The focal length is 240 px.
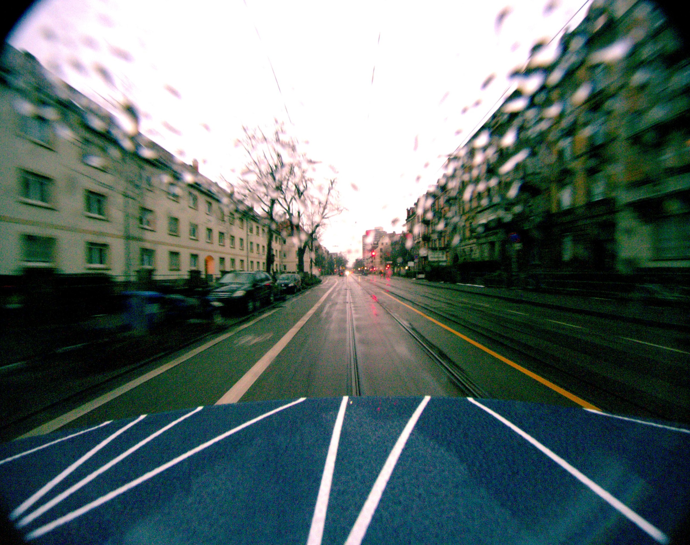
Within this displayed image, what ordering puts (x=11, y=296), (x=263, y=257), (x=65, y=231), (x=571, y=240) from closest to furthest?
(x=11, y=296) < (x=65, y=231) < (x=571, y=240) < (x=263, y=257)

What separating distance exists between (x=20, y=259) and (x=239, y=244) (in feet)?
73.4

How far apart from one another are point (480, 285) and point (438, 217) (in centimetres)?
2887

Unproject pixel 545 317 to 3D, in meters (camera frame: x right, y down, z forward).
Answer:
(6.80, 1.43, 8.27)

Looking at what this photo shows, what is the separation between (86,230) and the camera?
13.8 metres

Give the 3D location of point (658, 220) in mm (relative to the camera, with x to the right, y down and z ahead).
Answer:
(17277, -3027, 13423)

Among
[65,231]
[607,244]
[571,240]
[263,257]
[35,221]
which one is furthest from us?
[263,257]

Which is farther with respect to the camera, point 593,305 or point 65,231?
point 65,231

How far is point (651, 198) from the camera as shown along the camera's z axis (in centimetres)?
1269

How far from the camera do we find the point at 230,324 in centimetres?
856

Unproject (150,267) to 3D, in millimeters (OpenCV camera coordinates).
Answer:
(-14937, -567, 18436)

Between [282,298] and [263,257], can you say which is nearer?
[282,298]

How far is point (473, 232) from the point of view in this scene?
33.9m

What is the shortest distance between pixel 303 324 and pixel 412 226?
61032 mm

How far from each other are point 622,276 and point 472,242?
2238 cm

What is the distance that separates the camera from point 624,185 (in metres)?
14.9

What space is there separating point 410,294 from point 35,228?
1964 centimetres

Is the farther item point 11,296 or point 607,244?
point 607,244

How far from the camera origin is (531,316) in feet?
27.0

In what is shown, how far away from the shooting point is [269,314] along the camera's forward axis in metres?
10.5

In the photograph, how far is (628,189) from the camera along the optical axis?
13.8m

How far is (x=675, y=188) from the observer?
11.8 metres

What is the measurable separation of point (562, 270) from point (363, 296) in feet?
38.1
